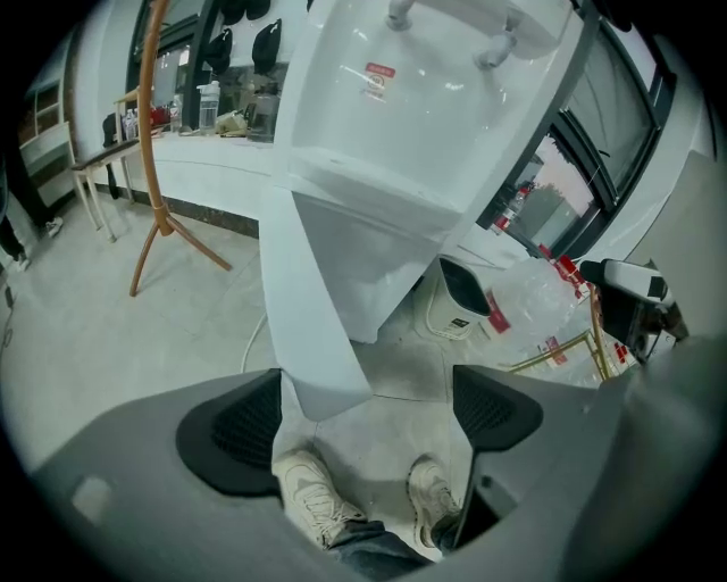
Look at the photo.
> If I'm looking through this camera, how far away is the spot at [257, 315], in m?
0.470m
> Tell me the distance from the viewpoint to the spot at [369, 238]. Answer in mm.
305mm
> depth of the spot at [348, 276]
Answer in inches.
17.1in
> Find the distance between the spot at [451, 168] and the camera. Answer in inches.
7.6in
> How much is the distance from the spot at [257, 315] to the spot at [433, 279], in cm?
60.3cm
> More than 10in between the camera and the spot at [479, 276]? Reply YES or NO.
YES
